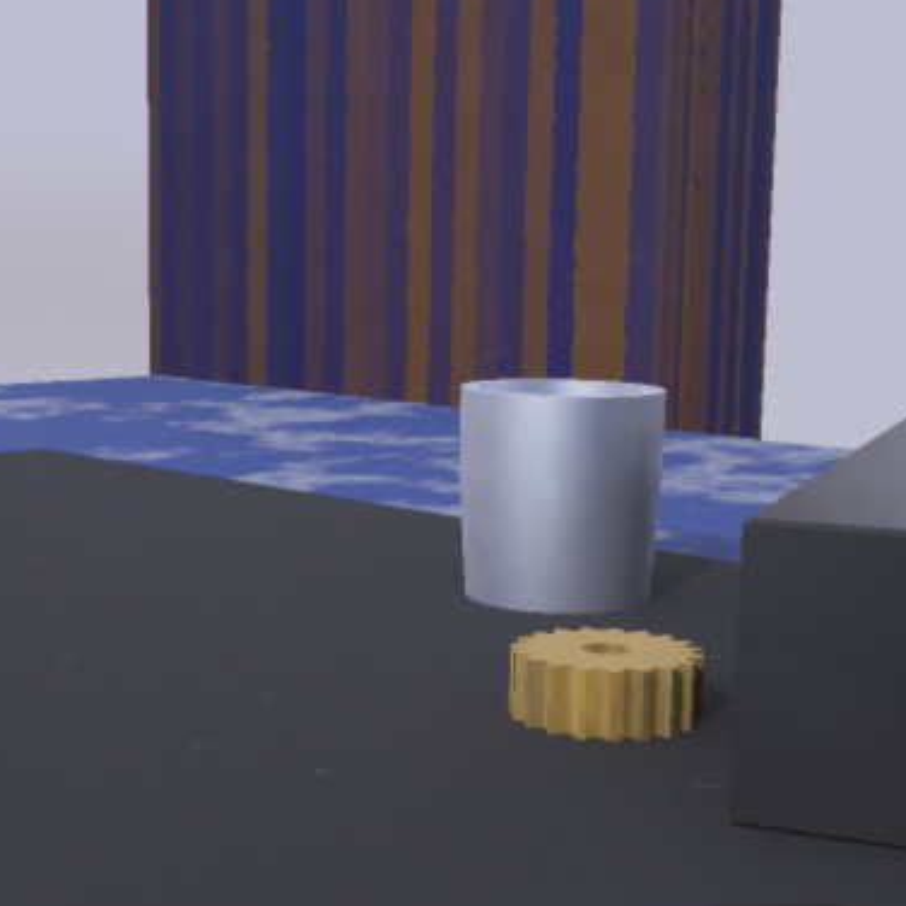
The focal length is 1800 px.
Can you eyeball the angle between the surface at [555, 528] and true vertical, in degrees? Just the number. 3
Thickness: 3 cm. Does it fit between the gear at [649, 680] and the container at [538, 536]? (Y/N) Y
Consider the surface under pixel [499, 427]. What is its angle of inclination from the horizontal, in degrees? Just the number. 89
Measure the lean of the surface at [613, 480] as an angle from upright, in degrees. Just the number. 2
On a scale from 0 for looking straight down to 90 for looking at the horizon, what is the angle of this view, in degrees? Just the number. 83
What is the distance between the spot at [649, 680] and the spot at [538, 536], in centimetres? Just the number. 9
